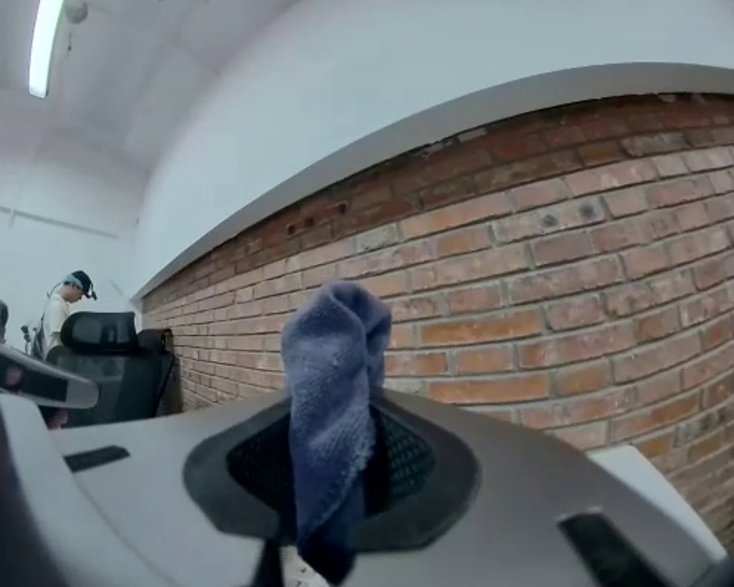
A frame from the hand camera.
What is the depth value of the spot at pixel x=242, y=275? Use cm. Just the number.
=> 76.8
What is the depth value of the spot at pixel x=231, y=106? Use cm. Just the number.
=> 78.0
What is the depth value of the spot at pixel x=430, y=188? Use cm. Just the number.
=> 47.2
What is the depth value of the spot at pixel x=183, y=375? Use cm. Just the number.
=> 98.4
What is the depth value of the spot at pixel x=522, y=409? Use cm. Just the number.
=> 35.6
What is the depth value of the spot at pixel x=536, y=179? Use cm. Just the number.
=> 37.0
